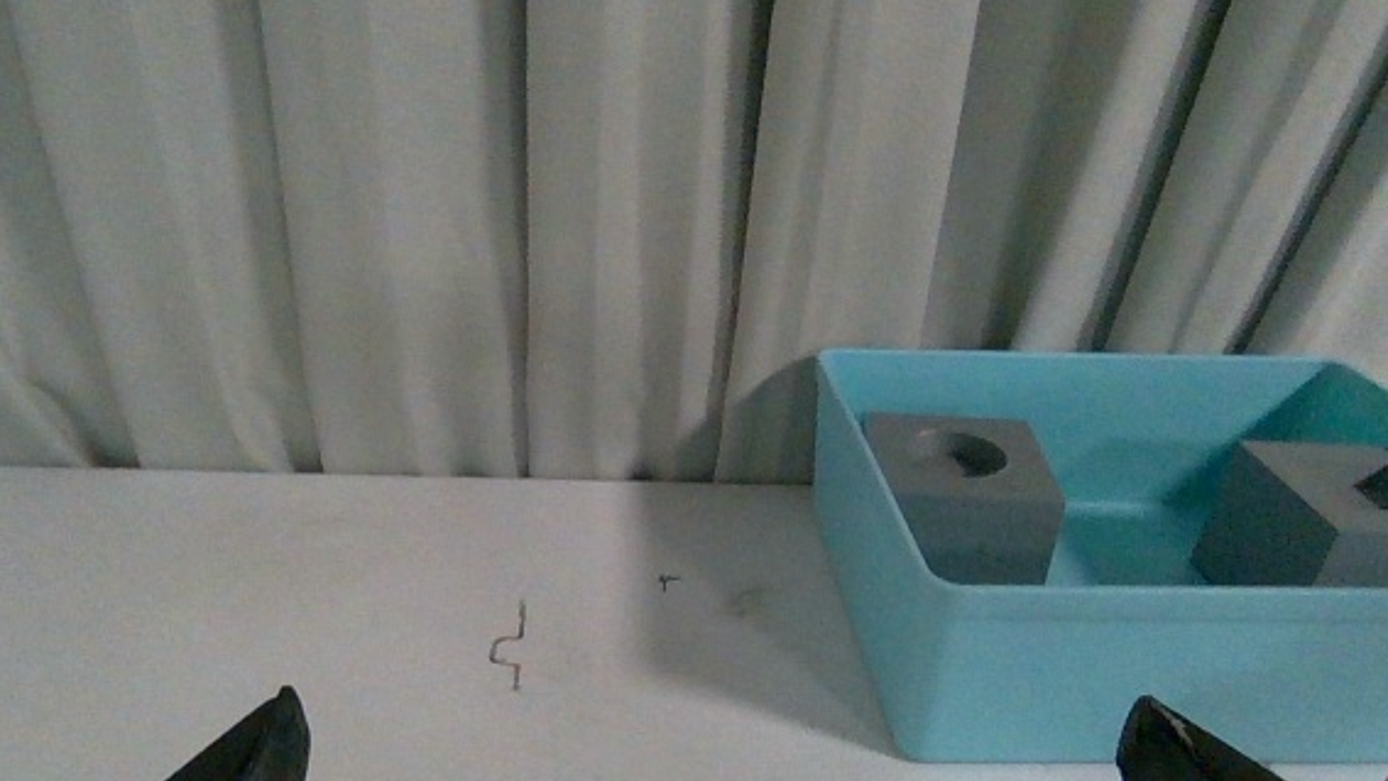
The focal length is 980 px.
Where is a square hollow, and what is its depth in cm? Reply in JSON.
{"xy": [973, 481], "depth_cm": 47.3}
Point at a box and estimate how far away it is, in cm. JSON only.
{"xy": [992, 672], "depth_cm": 39.6}
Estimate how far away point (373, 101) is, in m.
0.492
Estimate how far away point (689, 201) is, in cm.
52.4
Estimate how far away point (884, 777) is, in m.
0.430
